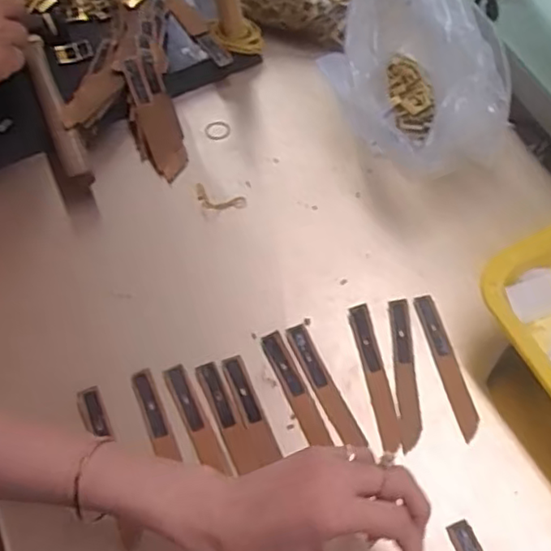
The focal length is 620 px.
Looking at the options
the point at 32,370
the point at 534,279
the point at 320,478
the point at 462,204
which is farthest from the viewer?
the point at 462,204

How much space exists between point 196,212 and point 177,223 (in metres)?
0.020

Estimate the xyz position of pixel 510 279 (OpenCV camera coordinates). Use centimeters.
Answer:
(17.3, 0.3, 44.3)

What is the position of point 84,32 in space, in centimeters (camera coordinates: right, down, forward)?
(-18.6, -24.0, 66.8)

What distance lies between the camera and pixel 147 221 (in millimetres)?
571

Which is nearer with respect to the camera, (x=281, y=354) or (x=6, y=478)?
(x=6, y=478)

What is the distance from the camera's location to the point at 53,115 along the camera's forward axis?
585 mm

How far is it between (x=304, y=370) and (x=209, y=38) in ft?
1.179

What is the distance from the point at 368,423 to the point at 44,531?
23.1cm

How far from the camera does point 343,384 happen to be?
1.537ft

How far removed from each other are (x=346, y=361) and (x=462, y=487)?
0.130 metres

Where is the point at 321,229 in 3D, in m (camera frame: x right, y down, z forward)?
(0.042, -0.040, 0.551)

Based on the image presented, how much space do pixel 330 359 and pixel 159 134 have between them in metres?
0.269

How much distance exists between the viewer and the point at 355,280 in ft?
1.718

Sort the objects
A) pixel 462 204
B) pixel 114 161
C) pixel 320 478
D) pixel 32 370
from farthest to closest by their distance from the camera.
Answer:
pixel 114 161, pixel 462 204, pixel 32 370, pixel 320 478

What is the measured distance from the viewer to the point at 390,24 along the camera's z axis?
598 mm

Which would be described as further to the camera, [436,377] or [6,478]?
[436,377]

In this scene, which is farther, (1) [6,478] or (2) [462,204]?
(2) [462,204]

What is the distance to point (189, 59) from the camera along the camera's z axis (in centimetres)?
64.5

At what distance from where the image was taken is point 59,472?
1.207 ft

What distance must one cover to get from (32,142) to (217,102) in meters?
0.173

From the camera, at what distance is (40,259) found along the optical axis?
0.565 metres

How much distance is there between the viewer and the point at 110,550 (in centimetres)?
42.2
